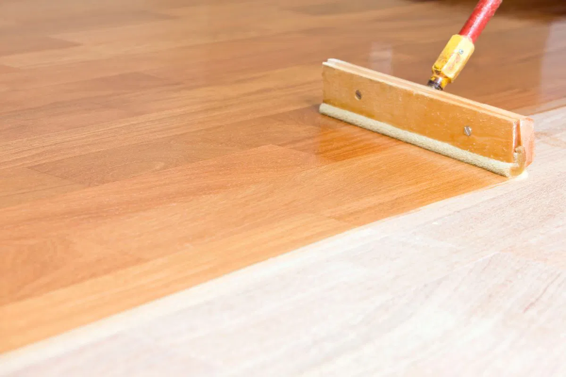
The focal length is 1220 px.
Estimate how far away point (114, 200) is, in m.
1.204
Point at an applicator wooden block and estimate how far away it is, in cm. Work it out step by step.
Pixel: (428, 118)
Endpoints: (323, 82), (532, 152)
Span in the image = sqrt((532 - 323)^2 + (152 - 82)^2) = 220 px
Real span ≈ 24.5 cm
Depth = focal length * real span / span in the image = 1220 * 24.5 / 220 = 135.9 cm
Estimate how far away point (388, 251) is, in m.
1.107
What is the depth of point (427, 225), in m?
1.160
